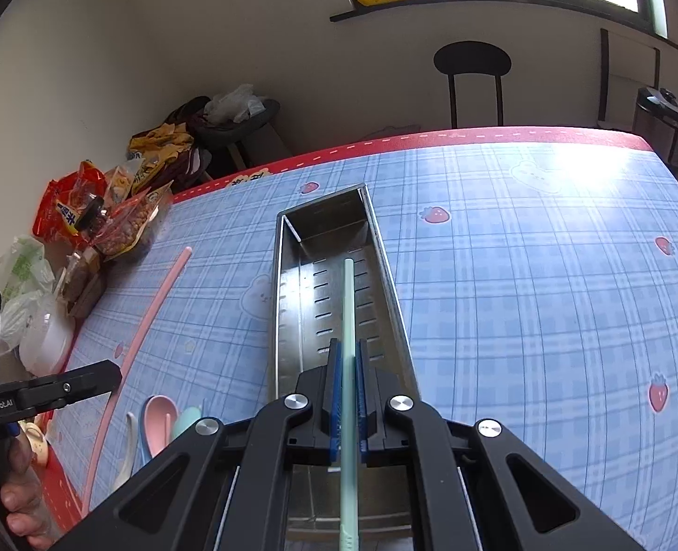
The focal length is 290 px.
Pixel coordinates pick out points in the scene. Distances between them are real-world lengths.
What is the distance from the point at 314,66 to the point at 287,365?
109.0 cm

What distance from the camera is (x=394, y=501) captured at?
0.140 metres

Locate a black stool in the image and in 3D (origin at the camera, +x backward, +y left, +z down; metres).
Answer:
[472,59], at (-0.616, -0.399, -0.655)

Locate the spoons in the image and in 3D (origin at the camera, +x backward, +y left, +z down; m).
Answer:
(158, 421), at (-0.213, 0.176, 0.142)

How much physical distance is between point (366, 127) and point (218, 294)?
1.009m

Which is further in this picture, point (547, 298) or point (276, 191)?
point (276, 191)

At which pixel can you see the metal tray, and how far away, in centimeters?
(297,261), 29.0 centimeters

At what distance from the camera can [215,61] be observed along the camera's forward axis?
2.865 feet

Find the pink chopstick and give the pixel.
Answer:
[147,316]

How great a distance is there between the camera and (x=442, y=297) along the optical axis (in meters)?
0.222

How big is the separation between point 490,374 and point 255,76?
1.242 meters

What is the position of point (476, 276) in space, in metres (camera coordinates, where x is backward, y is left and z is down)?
(-0.221, -0.115, 0.001)

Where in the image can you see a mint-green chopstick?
[349, 308]

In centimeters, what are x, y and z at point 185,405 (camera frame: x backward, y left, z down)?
(-24.1, 15.6, 13.2)

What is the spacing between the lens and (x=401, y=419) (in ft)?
0.244

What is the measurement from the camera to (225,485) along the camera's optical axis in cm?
5.9

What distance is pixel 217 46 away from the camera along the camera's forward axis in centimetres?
81.5

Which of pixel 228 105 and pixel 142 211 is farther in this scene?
pixel 228 105

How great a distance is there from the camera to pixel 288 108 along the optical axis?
1.037 m

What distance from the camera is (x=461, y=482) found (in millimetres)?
48

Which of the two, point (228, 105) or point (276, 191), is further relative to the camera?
point (228, 105)

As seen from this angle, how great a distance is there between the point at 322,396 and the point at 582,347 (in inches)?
7.77
